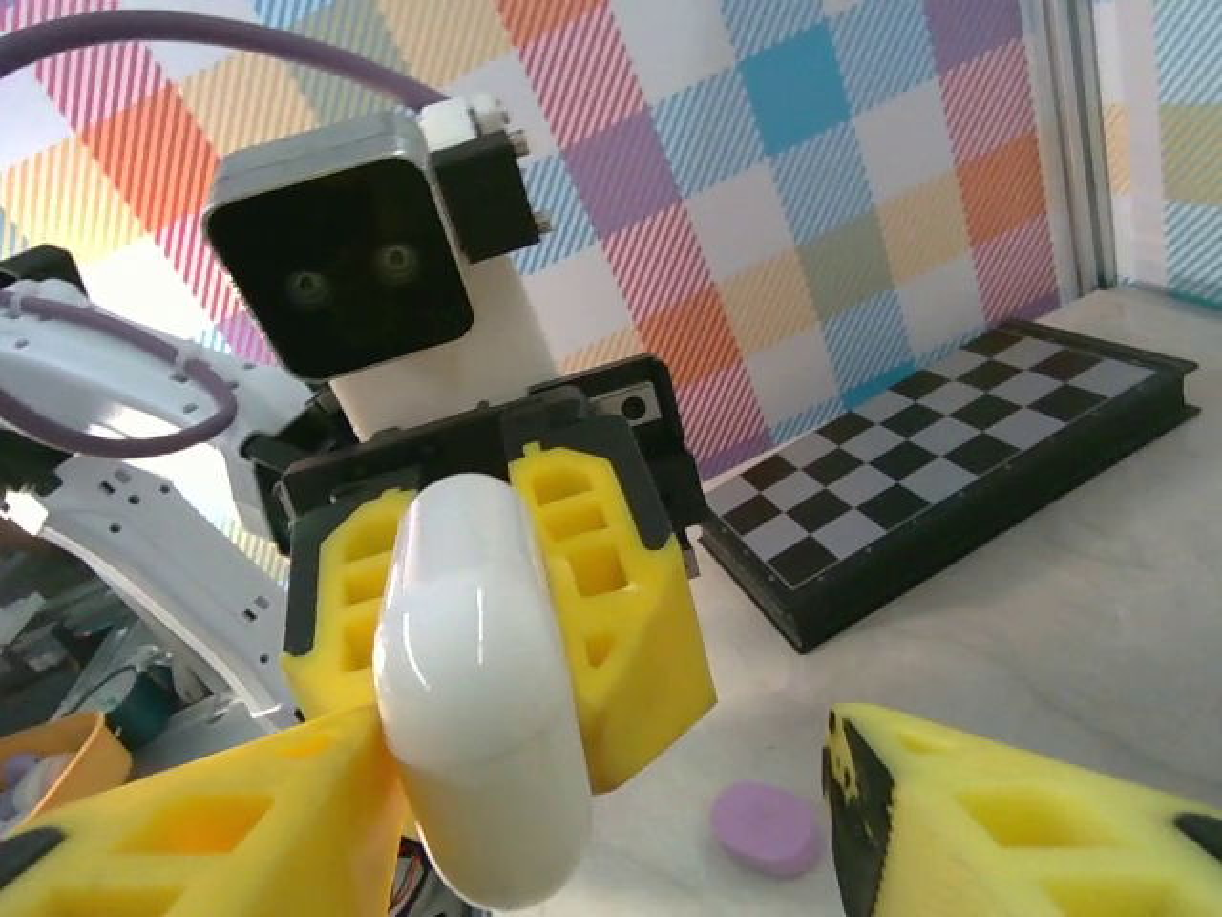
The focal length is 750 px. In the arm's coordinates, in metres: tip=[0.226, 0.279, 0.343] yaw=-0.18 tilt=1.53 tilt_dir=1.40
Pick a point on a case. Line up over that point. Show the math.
Case: at (478, 707)
Where the gripper would land: (614, 744)
Offset right in the image ~ -0.009 m
Offset up in the image ~ -0.007 m (measured parallel to the ground, though from here the point appears above the landing spot)
Image right, in the arm's axes = (cos(yaw), sin(yaw)) = (cos(-0.18), sin(-0.18)) = (0.984, -0.179)
Image up, in the arm's axes = (-sin(yaw), cos(yaw)) = (0.179, 0.984)
Move = offset right * image right + offset up * image up = -0.009 * (0.984, -0.179) + (-0.007) * (0.179, 0.984) = (-0.010, -0.005) m
Target = tip + move = (0.226, 0.279) + (-0.010, -0.005) = (0.216, 0.274) m
Distance to move = sqrt((-0.010)**2 + (-0.005)**2) = 0.011 m
Lined up before the move (within 0.02 m)? 0.011 < 0.02, so yes
